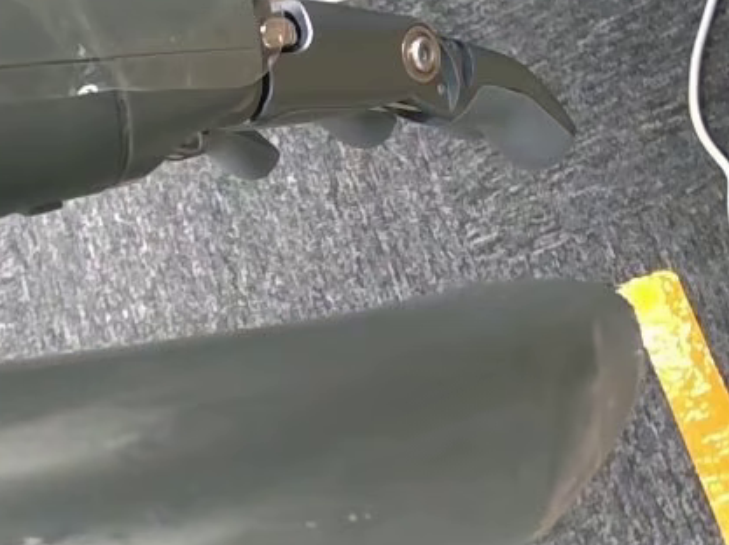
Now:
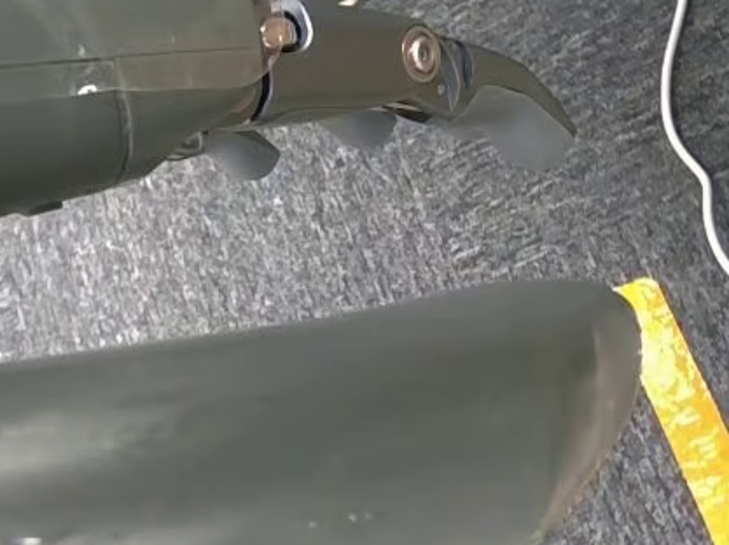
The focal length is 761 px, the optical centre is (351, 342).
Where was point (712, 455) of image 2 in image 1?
[726, 451]
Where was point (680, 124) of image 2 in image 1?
[708, 115]
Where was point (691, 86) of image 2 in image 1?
[720, 76]
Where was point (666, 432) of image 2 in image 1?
[681, 427]
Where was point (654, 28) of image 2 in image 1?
[684, 16]
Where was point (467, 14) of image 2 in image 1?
out of view
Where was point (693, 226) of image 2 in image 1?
[716, 219]
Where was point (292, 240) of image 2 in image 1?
[305, 219]
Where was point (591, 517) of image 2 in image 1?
[601, 510]
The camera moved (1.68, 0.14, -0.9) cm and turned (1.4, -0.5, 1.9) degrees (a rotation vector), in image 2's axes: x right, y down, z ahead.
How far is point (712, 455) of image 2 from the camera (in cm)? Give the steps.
Same point in image 1: (726, 451)
Lens distortion: small
Without the rotation = (726, 451) rotated by (-1.4, 0.5, -1.9) degrees = (739, 458)
Shift in x = 739 − 712 = 27 px
Pixels from centre = 739 − 351 = 388 px
Depth = (focal length × move right − pixels from centre × move ahead) / shift = (761 × 1.68 − 388 × (-0.9)) / 27 = (1278.48 − (-349.2)) / 27 = 1627.68 / 27 = 60.3 cm
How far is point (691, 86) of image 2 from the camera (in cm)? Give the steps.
Same point in image 1: (720, 76)
Lens distortion: small
Without the rotation = (720, 76) rotated by (-1.4, 0.5, -1.9) degrees = (716, 84)
Shift in x = 716 − 691 = 25 px
Pixels from centre = 716 − 351 = 365 px
Depth = (focal length × move right − pixels from centre × move ahead) / shift = (761 × 1.68 − 365 × (-0.9)) / 25 = (1278.48 − (-328.5)) / 25 = 1606.98 / 25 = 64.3 cm
